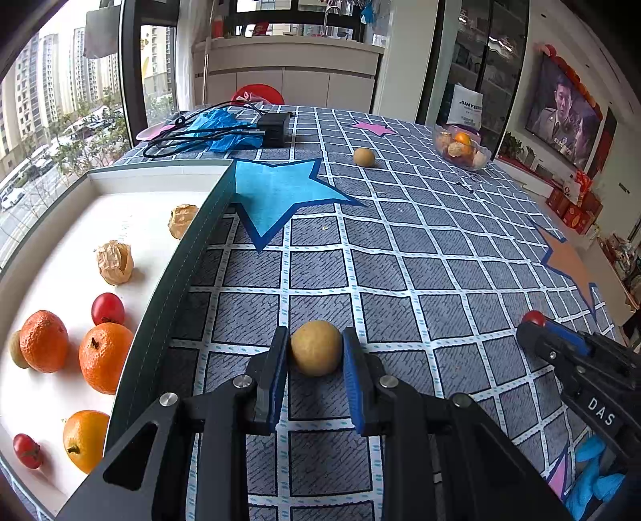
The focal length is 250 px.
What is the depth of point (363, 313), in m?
0.143
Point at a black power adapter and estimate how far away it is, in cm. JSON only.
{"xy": [275, 124], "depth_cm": 27.9}
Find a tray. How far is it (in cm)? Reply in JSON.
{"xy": [125, 203], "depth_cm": 19.4}
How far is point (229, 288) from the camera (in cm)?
14.7
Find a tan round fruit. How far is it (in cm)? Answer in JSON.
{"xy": [317, 342], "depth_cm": 10.6}
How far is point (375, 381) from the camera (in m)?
0.079
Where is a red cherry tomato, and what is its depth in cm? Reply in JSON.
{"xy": [107, 308], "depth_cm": 10.2}
